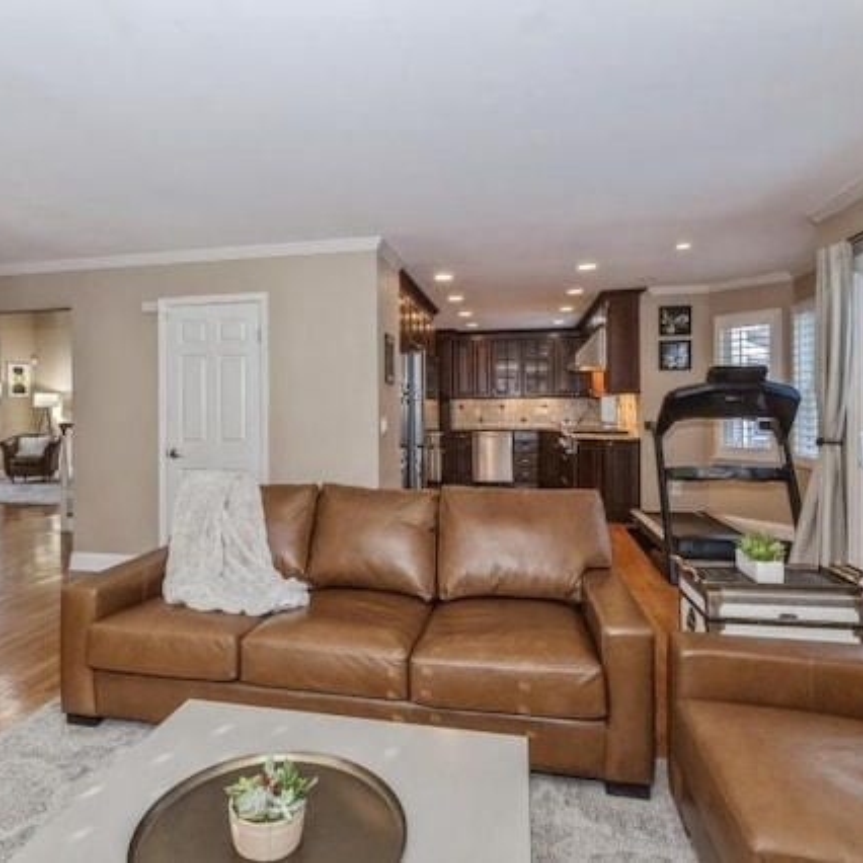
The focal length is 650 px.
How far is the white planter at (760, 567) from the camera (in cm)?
244.1
